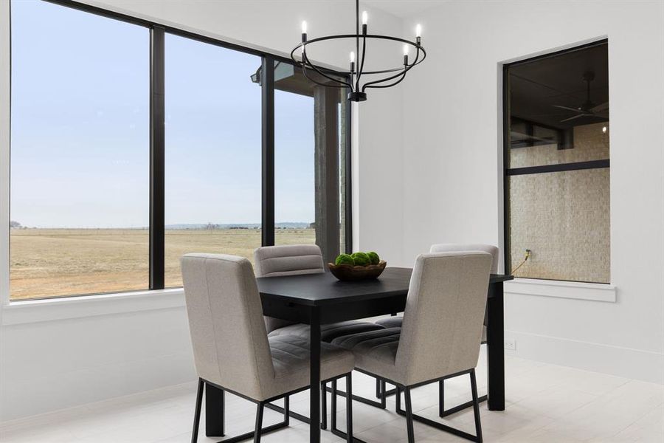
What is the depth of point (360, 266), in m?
2.574
